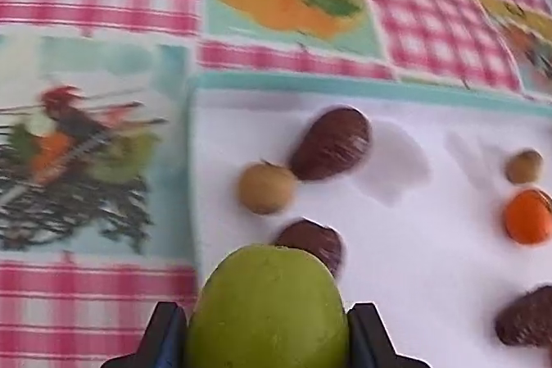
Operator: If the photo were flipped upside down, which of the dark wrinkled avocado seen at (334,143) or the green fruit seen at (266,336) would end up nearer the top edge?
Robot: The green fruit.
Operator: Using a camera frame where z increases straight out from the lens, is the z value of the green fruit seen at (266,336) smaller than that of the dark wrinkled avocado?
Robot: Yes.
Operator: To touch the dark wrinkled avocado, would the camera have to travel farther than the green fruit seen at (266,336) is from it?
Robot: Yes.
